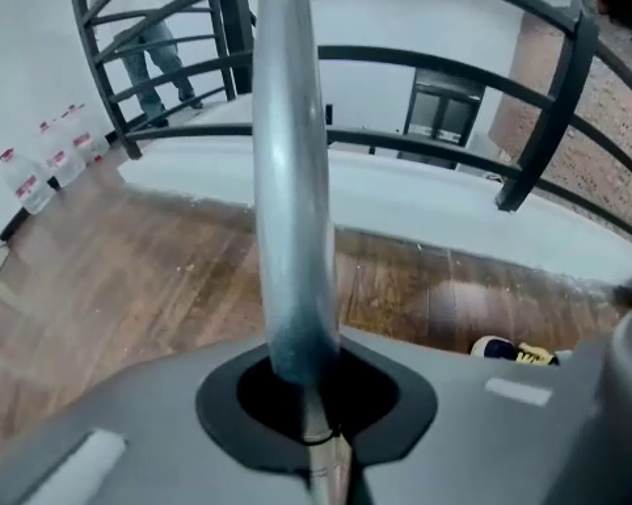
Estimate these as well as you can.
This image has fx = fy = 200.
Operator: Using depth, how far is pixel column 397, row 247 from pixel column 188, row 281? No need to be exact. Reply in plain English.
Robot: Around 51 centimeters.
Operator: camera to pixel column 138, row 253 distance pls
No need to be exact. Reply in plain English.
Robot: About 44 centimeters from the camera.
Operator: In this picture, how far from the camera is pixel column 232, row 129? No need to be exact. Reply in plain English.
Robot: Looks like 42 centimeters.
